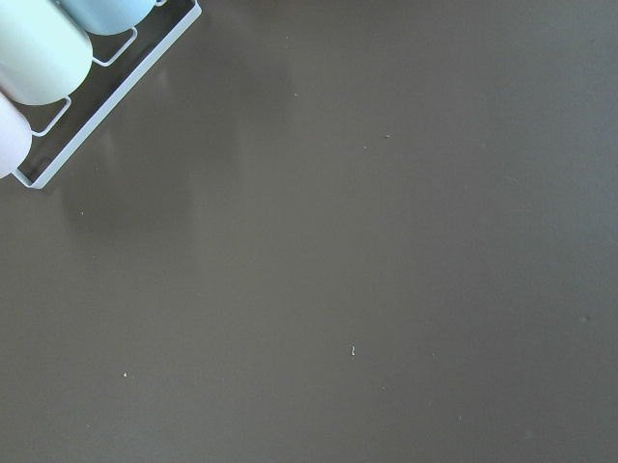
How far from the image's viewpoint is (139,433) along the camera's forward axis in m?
0.405

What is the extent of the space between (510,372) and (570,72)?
266 millimetres

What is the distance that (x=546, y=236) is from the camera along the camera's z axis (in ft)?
1.274

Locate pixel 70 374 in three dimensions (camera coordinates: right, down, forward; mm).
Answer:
(-218, 129, 410)

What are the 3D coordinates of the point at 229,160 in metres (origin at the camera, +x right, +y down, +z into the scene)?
(-0.072, -0.067, 0.406)

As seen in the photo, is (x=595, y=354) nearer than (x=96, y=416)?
Yes

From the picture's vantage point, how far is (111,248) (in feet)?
1.349

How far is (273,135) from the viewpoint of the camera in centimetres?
40.5

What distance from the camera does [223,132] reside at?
1.336 feet

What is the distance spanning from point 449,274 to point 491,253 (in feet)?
0.134

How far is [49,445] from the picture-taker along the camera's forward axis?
0.410m

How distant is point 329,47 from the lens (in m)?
0.403

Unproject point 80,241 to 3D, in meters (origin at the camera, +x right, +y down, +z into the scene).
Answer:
(-0.210, 0.007, 0.413)

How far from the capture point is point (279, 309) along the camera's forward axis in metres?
0.401

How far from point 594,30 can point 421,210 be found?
21.8cm

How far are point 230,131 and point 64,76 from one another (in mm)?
137

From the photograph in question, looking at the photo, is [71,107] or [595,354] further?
[71,107]

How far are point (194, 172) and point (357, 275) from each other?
0.572ft

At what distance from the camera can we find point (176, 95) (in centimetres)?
41.1
